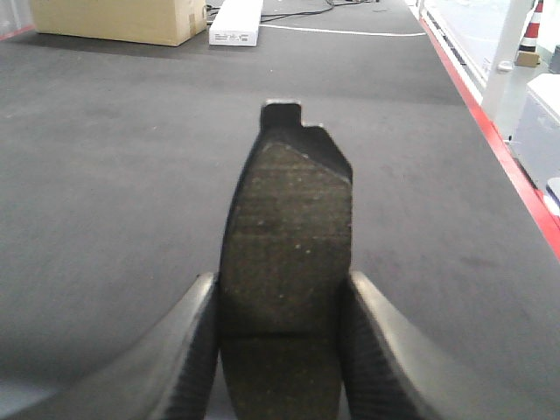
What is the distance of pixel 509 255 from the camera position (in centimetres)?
51.7

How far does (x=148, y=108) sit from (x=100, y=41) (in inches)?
21.36

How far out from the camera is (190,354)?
82 mm

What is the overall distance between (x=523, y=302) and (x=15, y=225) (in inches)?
23.18

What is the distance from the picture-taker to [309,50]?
4.073 ft

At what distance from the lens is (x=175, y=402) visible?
0.068m

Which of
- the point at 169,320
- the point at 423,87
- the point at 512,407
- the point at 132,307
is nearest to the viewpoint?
the point at 512,407

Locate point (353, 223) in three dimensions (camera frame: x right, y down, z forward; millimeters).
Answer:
(96, 36, 561)

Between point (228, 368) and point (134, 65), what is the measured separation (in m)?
1.083

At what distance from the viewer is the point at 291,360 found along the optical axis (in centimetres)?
12.6

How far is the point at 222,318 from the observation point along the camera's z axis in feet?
0.377

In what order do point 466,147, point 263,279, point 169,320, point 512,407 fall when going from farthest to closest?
point 466,147 > point 263,279 > point 169,320 > point 512,407

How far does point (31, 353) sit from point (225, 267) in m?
0.367

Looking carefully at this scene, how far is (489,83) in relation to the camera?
2.973 feet

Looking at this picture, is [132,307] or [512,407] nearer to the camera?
[512,407]

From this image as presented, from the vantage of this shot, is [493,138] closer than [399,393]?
No

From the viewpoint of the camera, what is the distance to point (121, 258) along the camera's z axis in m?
0.493

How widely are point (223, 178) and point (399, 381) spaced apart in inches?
23.10

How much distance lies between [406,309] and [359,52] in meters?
0.959

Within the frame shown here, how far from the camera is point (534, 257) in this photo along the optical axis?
1.690 feet

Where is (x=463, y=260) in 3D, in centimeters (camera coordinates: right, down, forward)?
(21.3, 7.5, 50.7)

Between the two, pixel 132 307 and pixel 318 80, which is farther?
pixel 318 80

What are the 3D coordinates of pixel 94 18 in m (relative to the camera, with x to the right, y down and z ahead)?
(-0.526, -0.503, 1.235)
